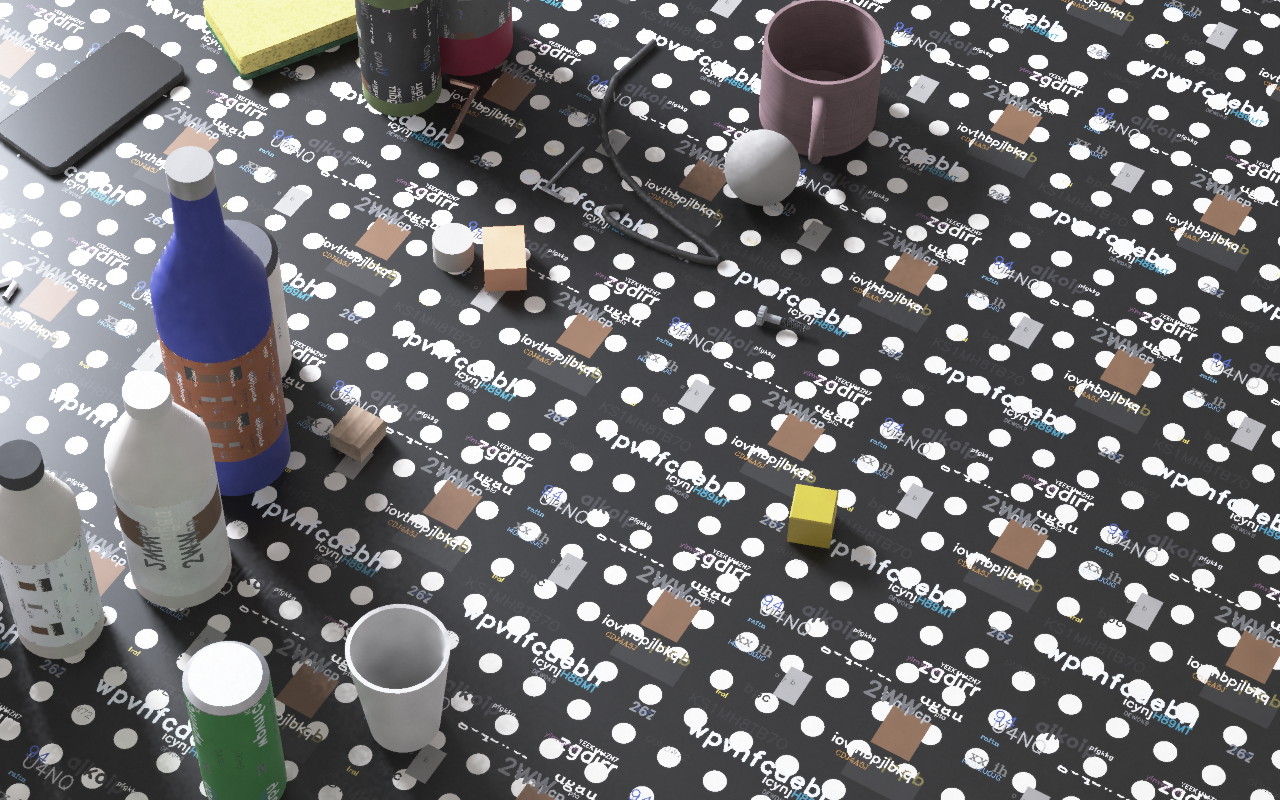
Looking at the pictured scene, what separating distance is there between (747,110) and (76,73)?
51.8 centimetres

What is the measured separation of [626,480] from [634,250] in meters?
0.209

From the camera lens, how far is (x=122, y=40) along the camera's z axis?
7.348ft

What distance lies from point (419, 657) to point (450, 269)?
1.185 feet

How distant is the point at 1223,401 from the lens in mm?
2053

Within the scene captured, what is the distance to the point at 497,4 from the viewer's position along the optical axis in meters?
2.189

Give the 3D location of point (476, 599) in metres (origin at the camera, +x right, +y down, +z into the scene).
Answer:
(-0.110, 0.135, 1.942)

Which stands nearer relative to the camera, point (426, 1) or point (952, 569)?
point (952, 569)

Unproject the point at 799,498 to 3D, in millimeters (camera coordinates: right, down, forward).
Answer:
(109, 67, 1961)

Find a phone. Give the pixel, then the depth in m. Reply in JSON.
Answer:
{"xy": [90, 103], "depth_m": 2.199}

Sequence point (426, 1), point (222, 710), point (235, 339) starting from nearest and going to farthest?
1. point (222, 710)
2. point (235, 339)
3. point (426, 1)

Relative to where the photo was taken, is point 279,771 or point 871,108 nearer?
point 279,771

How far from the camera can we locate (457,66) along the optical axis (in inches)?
87.63

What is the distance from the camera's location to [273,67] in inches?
87.81

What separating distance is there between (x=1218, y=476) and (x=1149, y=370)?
0.101 metres

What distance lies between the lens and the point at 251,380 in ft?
6.234

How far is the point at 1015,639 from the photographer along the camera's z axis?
193.0cm

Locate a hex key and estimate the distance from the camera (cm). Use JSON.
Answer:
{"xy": [559, 174], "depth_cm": 217.0}

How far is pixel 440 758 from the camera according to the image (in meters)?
1.868
